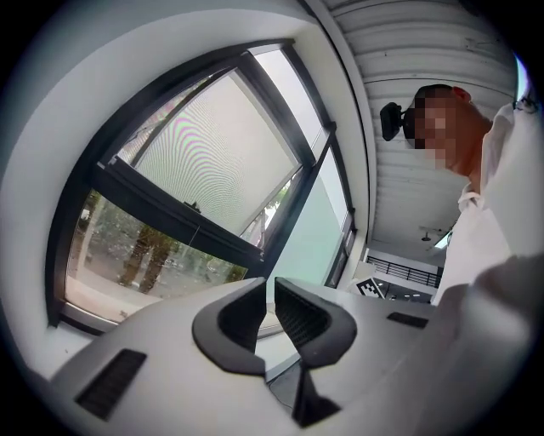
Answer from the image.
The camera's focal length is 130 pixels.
Is the spot at x=237, y=255 or is the spot at x=233, y=279 the farther one from the camera?
spot at x=233, y=279
Please give distance of the spot at x=371, y=217 from the spot at x=381, y=216. Answer in m. Just the number.
0.324
Estimate the distance between the camera and the spot at x=245, y=123. Answer in m. Just the number.
0.668
which one is more distant the spot at x=371, y=217 or the spot at x=254, y=127
spot at x=371, y=217
camera to the spot at x=381, y=216 distance pls
Answer in m. Just the number.
2.328
Give me the range from the camera to the spot at x=345, y=207. Answer in m. Just the number.
2.173
